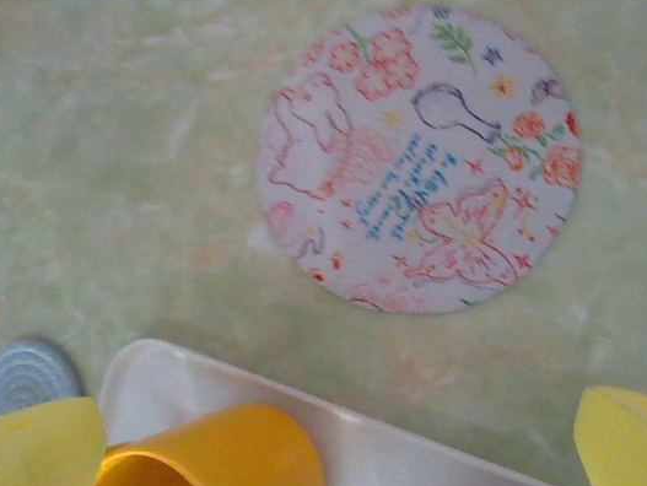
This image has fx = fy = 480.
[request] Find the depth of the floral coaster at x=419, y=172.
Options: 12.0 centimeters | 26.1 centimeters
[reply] 26.1 centimeters
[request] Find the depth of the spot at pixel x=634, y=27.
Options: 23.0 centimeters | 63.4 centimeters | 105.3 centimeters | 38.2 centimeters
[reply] 23.0 centimeters
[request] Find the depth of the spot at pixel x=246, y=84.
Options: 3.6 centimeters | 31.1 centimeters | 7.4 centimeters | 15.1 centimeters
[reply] 31.1 centimeters
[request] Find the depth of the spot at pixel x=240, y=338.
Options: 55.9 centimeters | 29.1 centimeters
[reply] 29.1 centimeters
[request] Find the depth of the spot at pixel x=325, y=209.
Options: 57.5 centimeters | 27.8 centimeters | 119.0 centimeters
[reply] 27.8 centimeters
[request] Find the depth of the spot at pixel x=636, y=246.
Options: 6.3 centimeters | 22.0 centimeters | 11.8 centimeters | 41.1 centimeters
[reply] 22.0 centimeters
